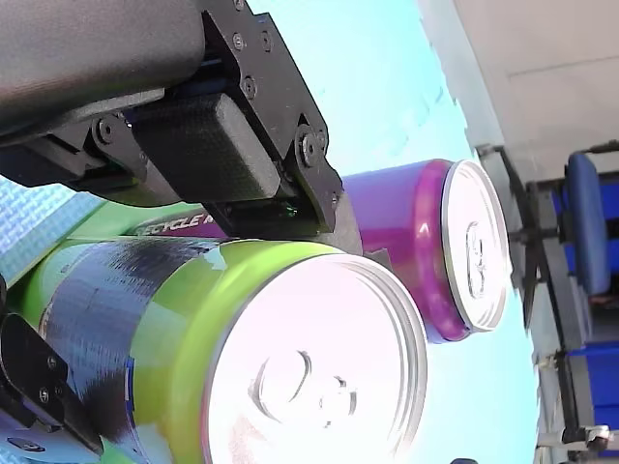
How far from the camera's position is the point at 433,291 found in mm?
196

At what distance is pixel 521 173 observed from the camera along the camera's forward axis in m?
2.356

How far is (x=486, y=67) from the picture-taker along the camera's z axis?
7.164ft

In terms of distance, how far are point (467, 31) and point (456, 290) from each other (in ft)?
7.364

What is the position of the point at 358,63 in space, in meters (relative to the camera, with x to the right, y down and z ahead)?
(0.072, -0.142, 0.437)

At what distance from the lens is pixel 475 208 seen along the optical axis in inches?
7.99

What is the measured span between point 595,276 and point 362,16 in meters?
1.588

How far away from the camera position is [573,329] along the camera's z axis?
253.3 centimetres

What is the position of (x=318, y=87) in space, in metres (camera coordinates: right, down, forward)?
(0.038, -0.110, 0.392)

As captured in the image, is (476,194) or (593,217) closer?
(476,194)

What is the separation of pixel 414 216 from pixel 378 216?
14 millimetres

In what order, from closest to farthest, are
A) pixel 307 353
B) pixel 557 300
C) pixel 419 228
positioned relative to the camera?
pixel 307 353
pixel 419 228
pixel 557 300

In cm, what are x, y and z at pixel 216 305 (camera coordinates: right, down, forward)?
(-0.7, 0.8, 12.2)

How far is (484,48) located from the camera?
214.3cm

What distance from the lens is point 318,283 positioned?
13.4 cm

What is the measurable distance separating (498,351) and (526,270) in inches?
62.50

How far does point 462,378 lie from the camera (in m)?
0.516

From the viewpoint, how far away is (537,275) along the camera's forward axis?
7.223 feet

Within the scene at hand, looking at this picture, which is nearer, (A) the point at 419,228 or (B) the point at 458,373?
(A) the point at 419,228

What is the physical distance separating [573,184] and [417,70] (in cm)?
144.7

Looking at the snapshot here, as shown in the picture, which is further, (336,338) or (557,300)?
(557,300)

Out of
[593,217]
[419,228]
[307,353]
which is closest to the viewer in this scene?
[307,353]

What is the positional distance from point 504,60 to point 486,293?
2222 millimetres
